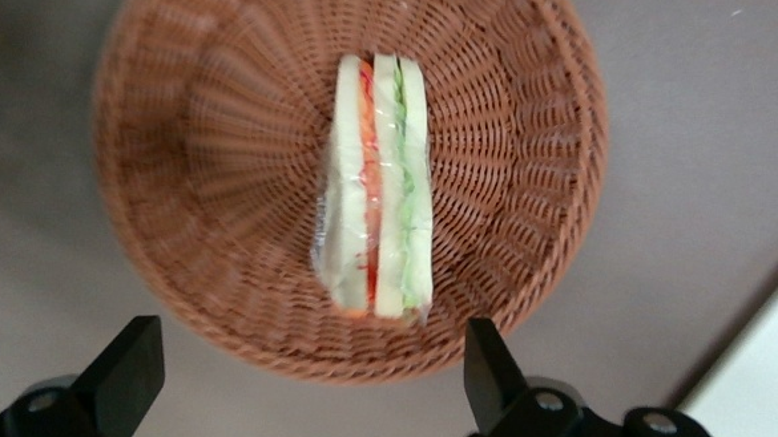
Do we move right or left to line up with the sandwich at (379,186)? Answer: right
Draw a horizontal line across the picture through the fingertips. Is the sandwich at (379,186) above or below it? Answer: above
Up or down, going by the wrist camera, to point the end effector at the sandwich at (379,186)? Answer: up
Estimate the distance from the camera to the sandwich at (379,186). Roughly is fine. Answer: 26 cm
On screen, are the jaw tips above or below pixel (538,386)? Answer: above
